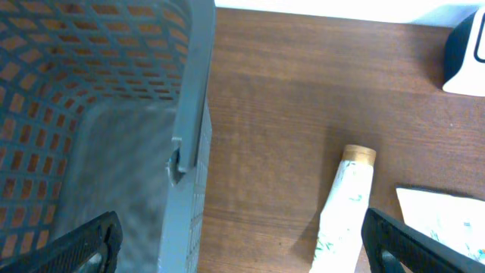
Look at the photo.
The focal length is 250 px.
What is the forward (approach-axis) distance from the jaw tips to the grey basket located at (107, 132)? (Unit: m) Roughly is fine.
0.31 m.

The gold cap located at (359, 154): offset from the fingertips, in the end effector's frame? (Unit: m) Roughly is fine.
Right: 0.18 m / down: 0.12 m / forward: 0.27 m.

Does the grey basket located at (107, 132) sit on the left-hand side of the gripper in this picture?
Yes.

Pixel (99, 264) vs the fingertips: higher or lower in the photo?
Lower.

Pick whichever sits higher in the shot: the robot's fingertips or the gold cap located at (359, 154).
The gold cap located at (359, 154).

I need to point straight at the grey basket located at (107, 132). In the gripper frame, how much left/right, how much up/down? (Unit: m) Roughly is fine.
Left: 0.23 m / down: 0.10 m.

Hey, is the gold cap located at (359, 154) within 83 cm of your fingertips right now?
Yes.

